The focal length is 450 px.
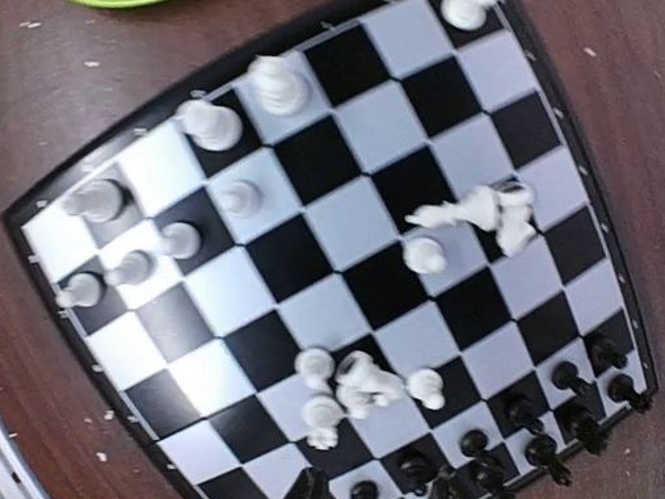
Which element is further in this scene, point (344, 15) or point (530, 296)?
point (530, 296)

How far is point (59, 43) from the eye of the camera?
190mm

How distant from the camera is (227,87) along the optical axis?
0.183 meters

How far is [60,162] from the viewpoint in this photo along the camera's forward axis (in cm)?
20.0

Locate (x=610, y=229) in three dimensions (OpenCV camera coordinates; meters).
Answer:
(0.145, -0.011, 0.201)

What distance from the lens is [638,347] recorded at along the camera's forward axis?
0.697 ft

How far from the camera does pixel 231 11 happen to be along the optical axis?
0.193m

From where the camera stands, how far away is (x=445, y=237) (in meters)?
0.197

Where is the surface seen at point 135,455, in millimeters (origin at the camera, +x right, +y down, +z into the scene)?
(-117, 119, 226)

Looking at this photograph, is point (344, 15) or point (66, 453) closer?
point (344, 15)

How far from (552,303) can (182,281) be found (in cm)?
17.9

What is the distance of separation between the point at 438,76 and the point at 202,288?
14.2 centimetres

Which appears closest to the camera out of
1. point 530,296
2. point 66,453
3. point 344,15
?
point 344,15

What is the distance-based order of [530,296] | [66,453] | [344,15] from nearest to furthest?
[344,15] → [530,296] → [66,453]

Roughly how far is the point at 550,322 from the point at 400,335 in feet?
0.259

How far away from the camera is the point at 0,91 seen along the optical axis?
7.55 inches

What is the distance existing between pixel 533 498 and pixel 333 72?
282mm

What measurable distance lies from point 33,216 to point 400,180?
179 millimetres

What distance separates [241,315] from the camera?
0.198 metres

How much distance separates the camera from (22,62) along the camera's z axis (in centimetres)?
19.0

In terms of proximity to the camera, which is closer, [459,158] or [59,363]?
[459,158]

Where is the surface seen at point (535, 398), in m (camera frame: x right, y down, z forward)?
(0.107, 0.080, 0.212)

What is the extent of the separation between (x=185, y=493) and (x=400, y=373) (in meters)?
0.138
